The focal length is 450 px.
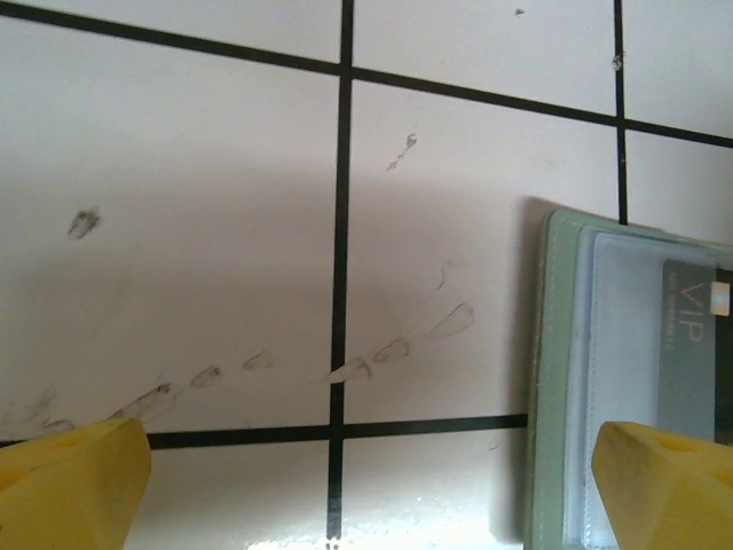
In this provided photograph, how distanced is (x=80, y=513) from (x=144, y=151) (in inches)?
3.14

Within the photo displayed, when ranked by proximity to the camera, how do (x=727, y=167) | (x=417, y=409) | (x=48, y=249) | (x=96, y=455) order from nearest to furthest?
1. (x=96, y=455)
2. (x=48, y=249)
3. (x=417, y=409)
4. (x=727, y=167)

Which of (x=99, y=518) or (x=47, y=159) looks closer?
(x=99, y=518)

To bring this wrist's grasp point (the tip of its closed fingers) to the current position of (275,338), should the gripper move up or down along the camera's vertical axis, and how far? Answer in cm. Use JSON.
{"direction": "up", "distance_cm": 1.8}

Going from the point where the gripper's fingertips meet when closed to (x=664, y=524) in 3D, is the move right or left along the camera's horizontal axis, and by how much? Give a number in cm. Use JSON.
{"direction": "right", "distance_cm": 4.8}

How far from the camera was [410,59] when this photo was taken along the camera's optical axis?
0.442 ft

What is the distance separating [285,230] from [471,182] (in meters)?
0.06

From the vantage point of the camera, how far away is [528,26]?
5.86 inches

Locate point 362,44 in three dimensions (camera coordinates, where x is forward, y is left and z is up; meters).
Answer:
(0.131, 0.001, 0.068)

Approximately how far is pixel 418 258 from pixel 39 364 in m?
0.10

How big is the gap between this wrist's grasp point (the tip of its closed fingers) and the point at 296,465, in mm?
33

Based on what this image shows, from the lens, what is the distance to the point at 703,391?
0.15 m

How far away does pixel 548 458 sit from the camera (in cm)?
13.2

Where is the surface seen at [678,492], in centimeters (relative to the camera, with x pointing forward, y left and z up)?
(7.1, -5.0, -3.4)

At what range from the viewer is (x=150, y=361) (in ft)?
0.36

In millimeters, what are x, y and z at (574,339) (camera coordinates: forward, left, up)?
(140, -65, -19)

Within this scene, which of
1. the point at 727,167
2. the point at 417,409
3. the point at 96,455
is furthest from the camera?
the point at 727,167

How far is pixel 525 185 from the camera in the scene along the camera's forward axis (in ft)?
0.47

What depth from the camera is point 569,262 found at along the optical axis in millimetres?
145

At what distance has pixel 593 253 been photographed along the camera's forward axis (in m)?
0.14

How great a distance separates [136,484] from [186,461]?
0.02 meters

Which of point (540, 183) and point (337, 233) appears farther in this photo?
point (540, 183)

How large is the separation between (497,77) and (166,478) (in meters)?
0.15

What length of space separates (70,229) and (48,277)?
0.040 feet

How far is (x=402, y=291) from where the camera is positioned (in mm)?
129

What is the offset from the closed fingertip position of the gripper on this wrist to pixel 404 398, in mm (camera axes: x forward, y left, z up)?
(33, -10, 0)
